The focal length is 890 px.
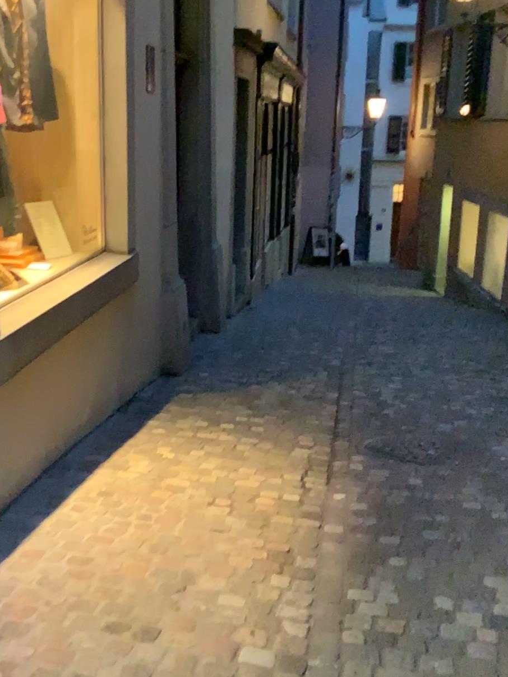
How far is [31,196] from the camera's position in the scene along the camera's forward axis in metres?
4.69

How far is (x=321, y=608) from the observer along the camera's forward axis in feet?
9.65

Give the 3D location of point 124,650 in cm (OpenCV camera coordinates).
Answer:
(-37, 89, 254)

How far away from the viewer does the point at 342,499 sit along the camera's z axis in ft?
13.2

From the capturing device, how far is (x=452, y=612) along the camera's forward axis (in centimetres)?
295

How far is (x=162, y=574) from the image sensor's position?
3.08m

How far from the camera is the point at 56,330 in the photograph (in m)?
4.10

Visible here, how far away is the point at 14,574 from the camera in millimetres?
2955

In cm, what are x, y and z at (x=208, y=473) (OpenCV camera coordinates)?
(-22, 65, 426)

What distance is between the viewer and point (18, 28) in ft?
15.1

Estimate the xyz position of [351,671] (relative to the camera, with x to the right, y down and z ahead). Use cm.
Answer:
(28, 96, 256)

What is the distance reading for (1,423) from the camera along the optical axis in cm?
343
